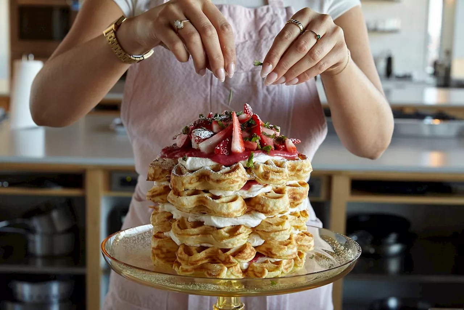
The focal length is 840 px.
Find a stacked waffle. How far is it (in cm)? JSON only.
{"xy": [230, 205], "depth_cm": 104.0}
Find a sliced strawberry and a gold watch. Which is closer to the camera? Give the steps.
Sliced strawberry: pixel (236, 136), depth ~ 106.2 cm
Gold watch: pixel (117, 46), depth ~ 122.3 cm
Comparison: 106.2 < 122.3
Closer to the camera: sliced strawberry
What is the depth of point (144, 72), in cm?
151.2
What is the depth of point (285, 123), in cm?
148.9
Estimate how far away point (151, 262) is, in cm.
110.9
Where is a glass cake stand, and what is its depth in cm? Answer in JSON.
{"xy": [230, 291], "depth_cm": 97.6}
